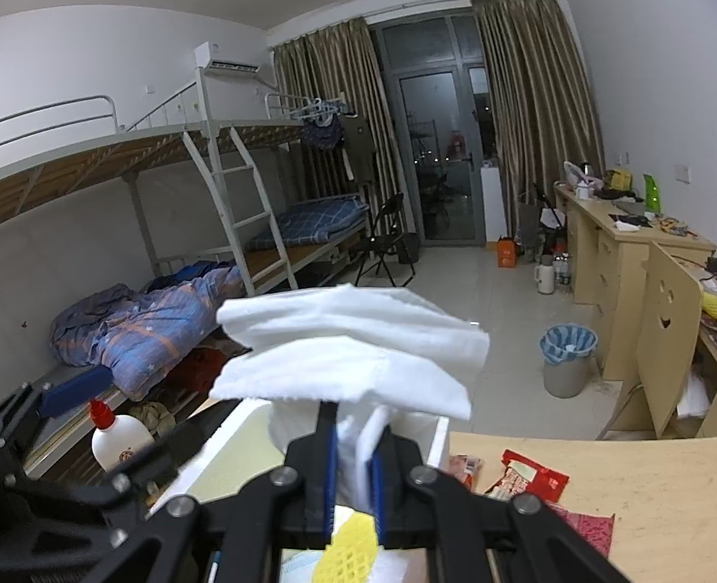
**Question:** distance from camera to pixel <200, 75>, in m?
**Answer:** 1.48m.

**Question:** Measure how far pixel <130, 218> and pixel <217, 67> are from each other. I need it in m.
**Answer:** 1.77m.

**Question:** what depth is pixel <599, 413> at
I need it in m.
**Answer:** 1.15m.

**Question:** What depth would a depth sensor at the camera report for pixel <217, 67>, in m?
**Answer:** 2.60m.

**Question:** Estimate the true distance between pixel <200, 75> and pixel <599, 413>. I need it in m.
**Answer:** 2.64m.

